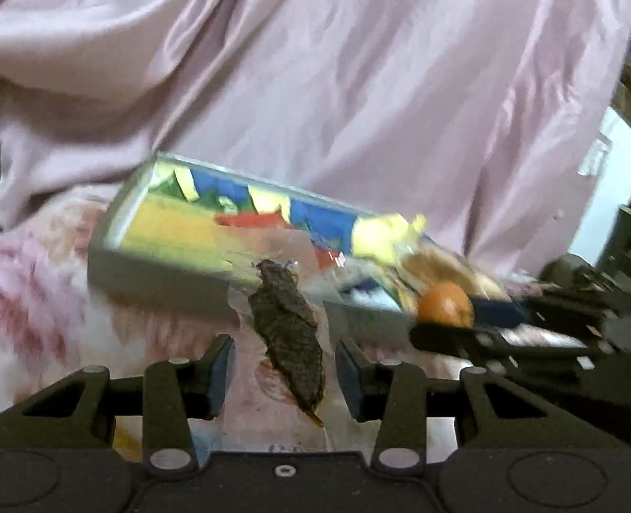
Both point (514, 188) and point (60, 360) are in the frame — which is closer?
point (60, 360)

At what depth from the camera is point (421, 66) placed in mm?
502

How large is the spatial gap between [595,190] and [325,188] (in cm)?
82.1

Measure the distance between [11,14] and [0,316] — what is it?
23.1cm

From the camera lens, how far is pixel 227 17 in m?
0.367

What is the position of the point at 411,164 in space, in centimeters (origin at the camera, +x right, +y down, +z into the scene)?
(15.6, -14.8, 60.6)

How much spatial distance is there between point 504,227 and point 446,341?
1.989 feet

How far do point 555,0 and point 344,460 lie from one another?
34.88 inches

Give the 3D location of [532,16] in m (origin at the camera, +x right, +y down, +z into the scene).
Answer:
(0.423, -0.449, 0.550)

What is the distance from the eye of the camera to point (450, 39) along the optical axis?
0.485m

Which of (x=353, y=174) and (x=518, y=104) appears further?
(x=518, y=104)

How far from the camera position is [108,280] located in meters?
0.217

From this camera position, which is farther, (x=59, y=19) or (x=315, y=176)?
(x=315, y=176)

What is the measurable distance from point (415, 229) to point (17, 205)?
47.0 cm

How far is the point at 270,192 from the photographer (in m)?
0.470

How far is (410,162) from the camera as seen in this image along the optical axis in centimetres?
60.2

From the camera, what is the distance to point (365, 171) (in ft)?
1.912

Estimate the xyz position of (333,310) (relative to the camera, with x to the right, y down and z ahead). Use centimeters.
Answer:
(1.2, 3.6, 25.7)

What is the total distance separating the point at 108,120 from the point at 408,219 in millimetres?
506

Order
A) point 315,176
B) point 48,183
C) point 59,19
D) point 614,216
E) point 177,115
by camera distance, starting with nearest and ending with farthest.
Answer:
1. point 59,19
2. point 48,183
3. point 177,115
4. point 315,176
5. point 614,216

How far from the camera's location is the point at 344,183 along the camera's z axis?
22.95 inches

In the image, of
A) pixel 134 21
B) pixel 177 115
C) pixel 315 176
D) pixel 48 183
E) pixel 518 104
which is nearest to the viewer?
pixel 134 21

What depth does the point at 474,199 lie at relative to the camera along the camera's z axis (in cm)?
72.8
